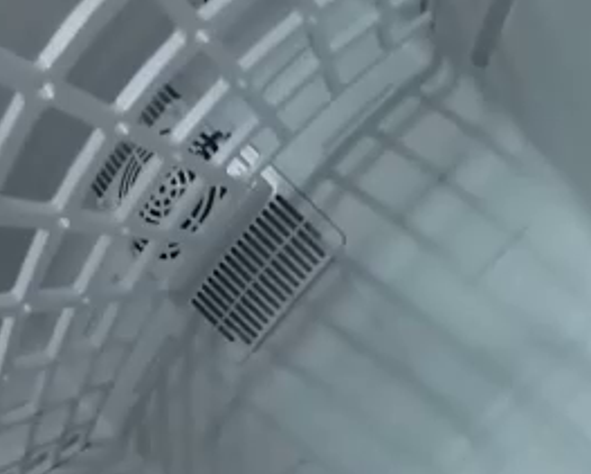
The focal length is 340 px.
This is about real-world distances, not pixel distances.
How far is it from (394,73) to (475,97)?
0.170ft

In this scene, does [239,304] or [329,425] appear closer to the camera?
[329,425]

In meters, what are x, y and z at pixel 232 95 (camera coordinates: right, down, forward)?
(-0.027, -0.055, 0.146)

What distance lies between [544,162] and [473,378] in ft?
0.467

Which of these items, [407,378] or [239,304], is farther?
[239,304]

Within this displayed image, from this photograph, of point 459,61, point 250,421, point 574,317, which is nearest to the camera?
point 574,317

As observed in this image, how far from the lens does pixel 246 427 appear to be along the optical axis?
0.711 ft

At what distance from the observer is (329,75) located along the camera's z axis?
0.184 m

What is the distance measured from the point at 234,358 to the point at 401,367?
10.8 cm

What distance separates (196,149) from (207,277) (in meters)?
0.078

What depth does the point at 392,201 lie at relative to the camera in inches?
8.03

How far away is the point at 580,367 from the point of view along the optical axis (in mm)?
134

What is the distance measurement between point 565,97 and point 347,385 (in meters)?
0.200

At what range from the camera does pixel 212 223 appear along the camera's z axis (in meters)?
0.215

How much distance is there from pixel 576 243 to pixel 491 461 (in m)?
0.151

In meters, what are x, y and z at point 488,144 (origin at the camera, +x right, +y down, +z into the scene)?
(0.109, -0.063, 0.189)

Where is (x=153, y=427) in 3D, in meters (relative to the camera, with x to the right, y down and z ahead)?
(-0.113, 0.127, 0.239)

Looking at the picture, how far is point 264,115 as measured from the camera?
17.2cm

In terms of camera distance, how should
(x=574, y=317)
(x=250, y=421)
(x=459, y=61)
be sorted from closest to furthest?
(x=574, y=317), (x=459, y=61), (x=250, y=421)

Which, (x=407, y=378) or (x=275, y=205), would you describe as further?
(x=275, y=205)

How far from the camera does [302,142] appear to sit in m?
0.225

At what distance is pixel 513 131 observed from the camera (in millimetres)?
180

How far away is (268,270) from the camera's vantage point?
0.223 m
